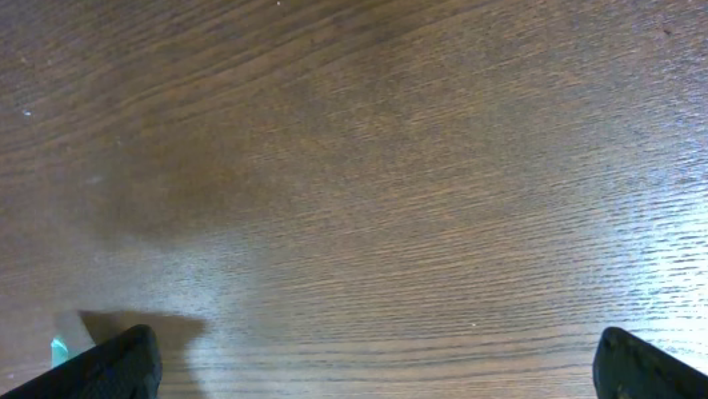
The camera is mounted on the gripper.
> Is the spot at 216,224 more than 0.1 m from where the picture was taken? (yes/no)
yes
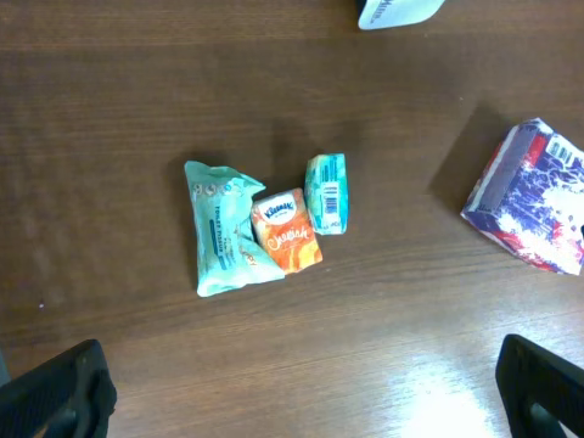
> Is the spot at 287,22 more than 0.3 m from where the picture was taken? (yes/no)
yes
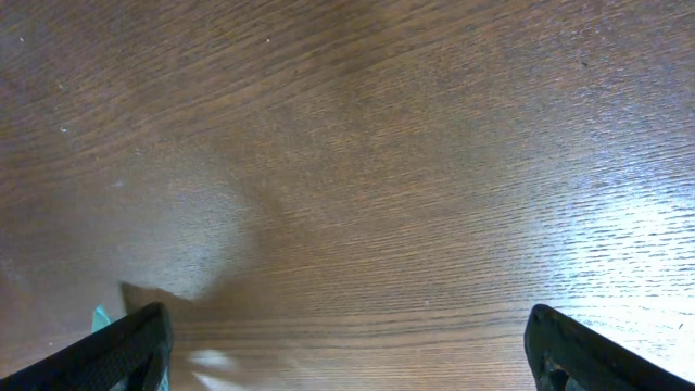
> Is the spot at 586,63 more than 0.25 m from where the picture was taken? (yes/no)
no
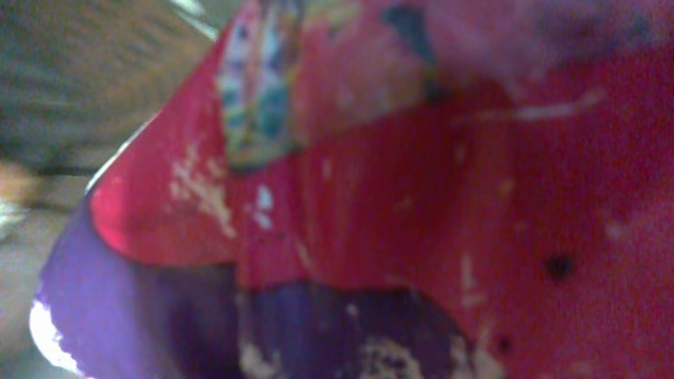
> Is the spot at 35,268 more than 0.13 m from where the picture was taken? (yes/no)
yes
